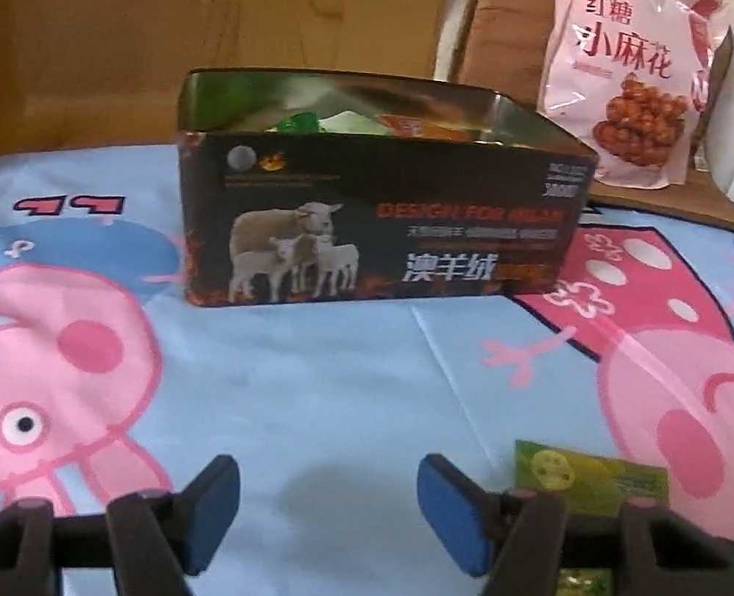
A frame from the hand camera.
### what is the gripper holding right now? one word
nothing

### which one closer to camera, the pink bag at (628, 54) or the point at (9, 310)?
point at (9, 310)

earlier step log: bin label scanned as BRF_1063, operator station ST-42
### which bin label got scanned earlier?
BRF_1063

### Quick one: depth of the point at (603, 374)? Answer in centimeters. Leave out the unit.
25.1

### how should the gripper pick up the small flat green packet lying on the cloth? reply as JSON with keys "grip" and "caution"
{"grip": "pinch gently across the packet", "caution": "avoid snagging the cloth underneath"}

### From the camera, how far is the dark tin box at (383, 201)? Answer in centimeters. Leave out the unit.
23.8

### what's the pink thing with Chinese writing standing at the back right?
a snack bag

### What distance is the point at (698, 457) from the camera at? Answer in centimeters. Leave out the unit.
21.4

